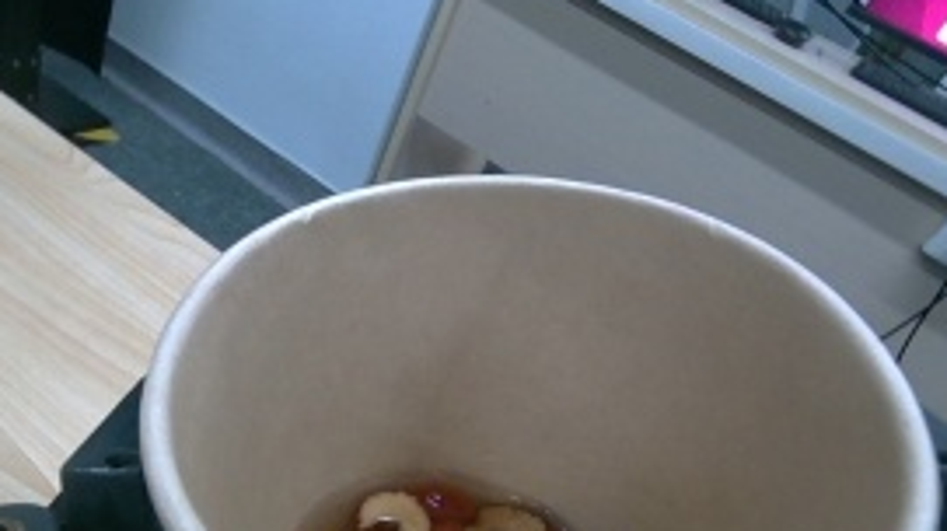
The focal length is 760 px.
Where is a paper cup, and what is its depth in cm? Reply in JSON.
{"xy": [567, 344], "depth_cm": 11.5}
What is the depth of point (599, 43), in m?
1.29
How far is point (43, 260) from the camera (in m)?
0.41
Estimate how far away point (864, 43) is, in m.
1.49
